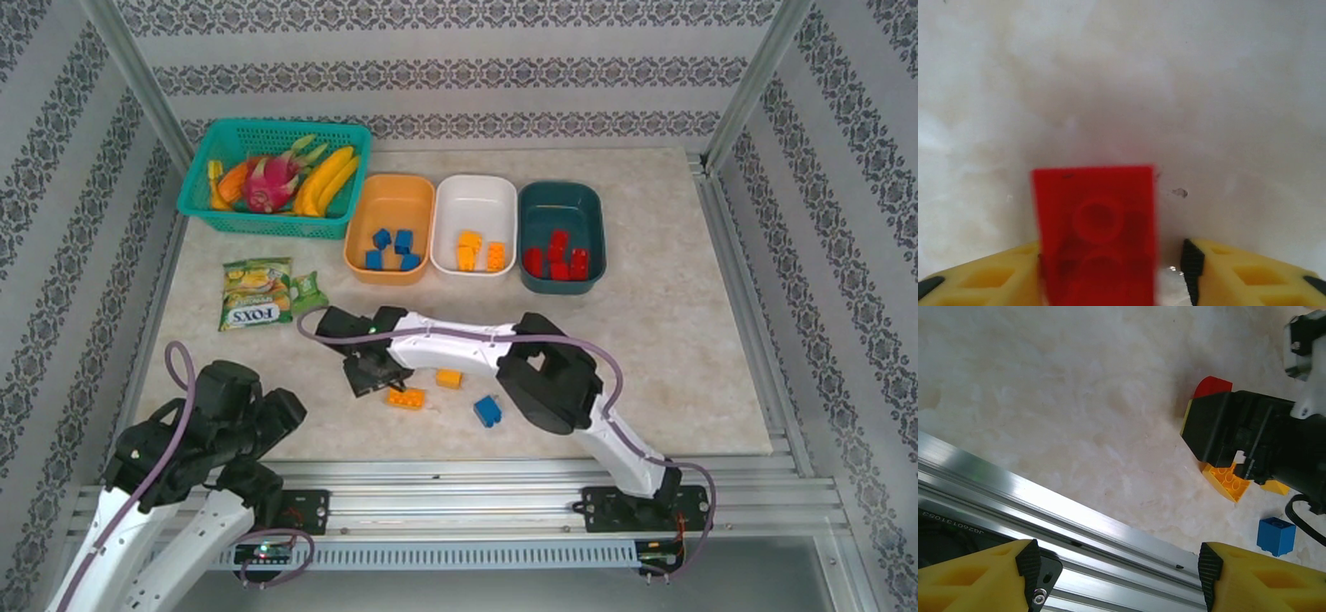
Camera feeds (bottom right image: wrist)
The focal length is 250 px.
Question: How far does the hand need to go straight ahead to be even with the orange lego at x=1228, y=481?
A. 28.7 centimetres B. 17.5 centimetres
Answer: B.

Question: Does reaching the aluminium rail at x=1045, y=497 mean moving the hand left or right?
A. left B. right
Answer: A.

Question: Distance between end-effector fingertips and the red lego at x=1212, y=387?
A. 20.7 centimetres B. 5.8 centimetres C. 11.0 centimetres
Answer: A.

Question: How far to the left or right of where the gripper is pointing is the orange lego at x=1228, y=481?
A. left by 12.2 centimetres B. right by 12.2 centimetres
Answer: B.

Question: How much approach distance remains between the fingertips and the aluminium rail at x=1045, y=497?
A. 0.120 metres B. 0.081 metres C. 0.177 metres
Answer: A.

